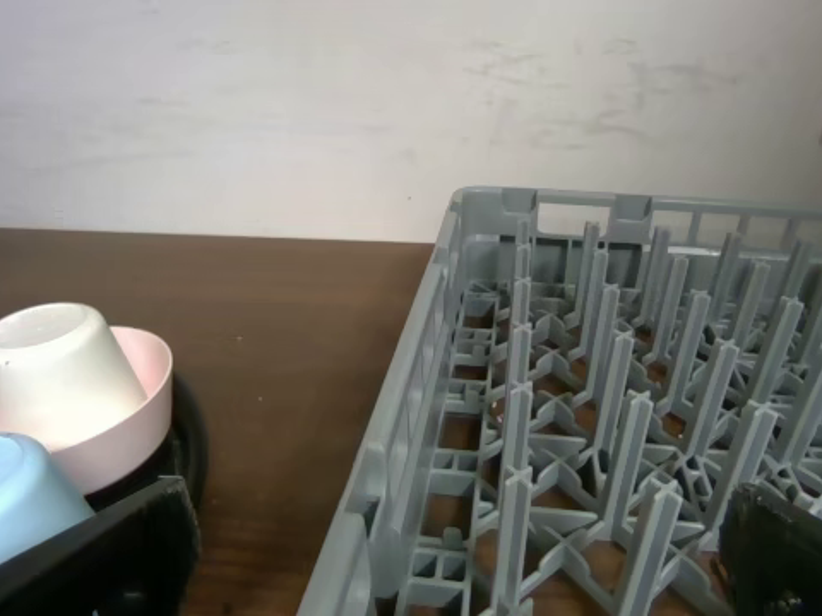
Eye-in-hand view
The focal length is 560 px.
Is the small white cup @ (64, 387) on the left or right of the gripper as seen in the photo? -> Left
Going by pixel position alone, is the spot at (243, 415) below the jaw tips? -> No
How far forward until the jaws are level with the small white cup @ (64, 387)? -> 17.8 centimeters
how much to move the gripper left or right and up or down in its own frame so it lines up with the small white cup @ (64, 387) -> Left 21.2 centimeters and down 9.2 centimeters
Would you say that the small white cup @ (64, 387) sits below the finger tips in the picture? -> No
